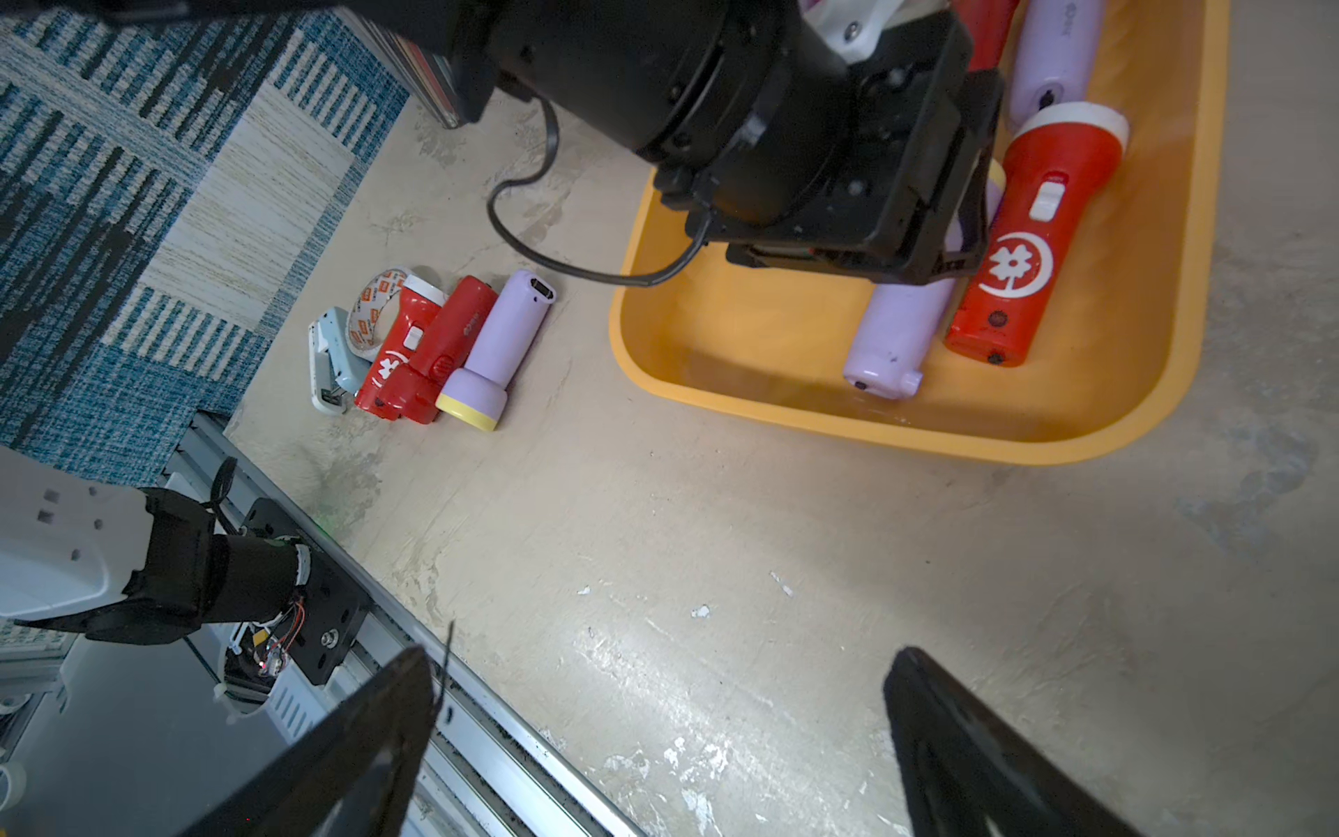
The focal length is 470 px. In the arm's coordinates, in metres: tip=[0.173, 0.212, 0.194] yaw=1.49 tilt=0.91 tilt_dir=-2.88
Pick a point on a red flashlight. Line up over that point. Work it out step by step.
Red flashlight: pixel (1067, 149)
Spot straight below the gripper: (797, 642)
Gap right in the image: about 0.157 m
Gap up in the image: about 0.214 m
Image right, in the arm's axes = (cos(yaw), sin(yaw)) = (cos(1.49), sin(1.49)) = (0.081, 0.997)
Image up, in the arm's axes = (-sin(yaw), cos(yaw)) = (-0.997, 0.081)
Move = gap right * image right + gap up * image up = 0.157 * (0.081, 0.997) + 0.214 * (-0.997, 0.081) = (-0.201, 0.174) m
New position = tip + move = (0.173, 0.212) + (-0.201, 0.174) = (-0.028, 0.386) m
Distance to move = sqrt((-0.201)^2 + 0.174^2) = 0.266 m
Lined up before moving (within 0.02 m)? 0.266 >= 0.02, so no
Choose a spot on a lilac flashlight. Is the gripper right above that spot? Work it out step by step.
Lilac flashlight: pixel (471, 399)
Spot straight below the gripper: (797, 642)
Gap right in the image: about -0.218 m
Gap up in the image: about 0.151 m
Image right, in the arm's axes = (cos(yaw), sin(yaw)) = (cos(1.49), sin(1.49)) = (0.081, 0.997)
Image up, in the arm's axes = (-sin(yaw), cos(yaw)) = (-0.997, 0.081)
Move = gap right * image right + gap up * image up = -0.218 * (0.081, 0.997) + 0.151 * (-0.997, 0.081) = (-0.168, -0.205) m
New position = tip + move = (0.173, 0.212) + (-0.168, -0.205) = (0.005, 0.007) m
Distance to move = sqrt((-0.168)^2 + (-0.205)^2) = 0.265 m
Lined up (within 0.02 m)? 0.265 >= 0.02, so no
